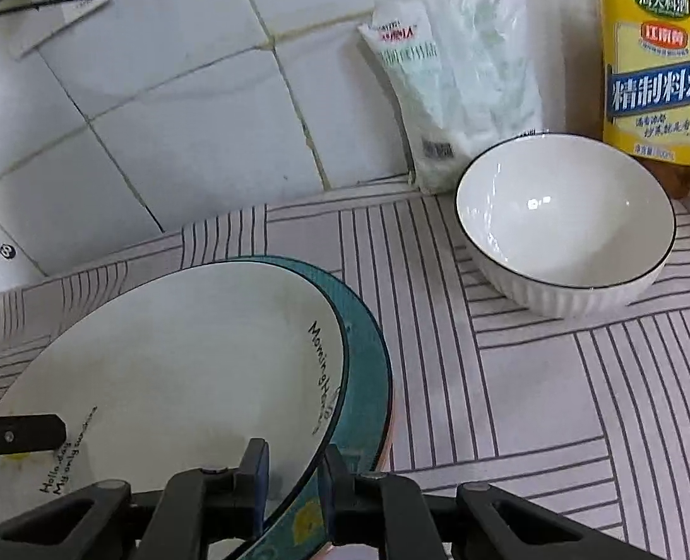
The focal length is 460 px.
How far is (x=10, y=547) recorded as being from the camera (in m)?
0.049

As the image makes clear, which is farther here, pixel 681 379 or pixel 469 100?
pixel 469 100

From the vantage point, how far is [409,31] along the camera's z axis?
26.0cm

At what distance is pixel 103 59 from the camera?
10.93 inches

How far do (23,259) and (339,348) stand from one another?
1.330 ft

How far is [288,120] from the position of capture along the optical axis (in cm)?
33.7

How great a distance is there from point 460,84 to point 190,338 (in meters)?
0.216

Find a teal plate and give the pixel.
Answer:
[362, 353]

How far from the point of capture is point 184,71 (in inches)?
11.71

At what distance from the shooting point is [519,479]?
19.5 cm

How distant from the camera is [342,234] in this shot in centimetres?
33.4

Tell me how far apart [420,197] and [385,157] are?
48 mm

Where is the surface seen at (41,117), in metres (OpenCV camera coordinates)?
(-0.232, -0.139, 0.300)

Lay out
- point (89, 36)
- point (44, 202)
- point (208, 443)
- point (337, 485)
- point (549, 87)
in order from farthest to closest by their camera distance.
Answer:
point (44, 202), point (549, 87), point (89, 36), point (208, 443), point (337, 485)

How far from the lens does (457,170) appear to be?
0.307m

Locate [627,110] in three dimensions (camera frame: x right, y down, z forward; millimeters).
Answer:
(186, -116, 253)

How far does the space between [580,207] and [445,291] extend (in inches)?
3.97

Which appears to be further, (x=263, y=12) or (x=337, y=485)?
(x=263, y=12)
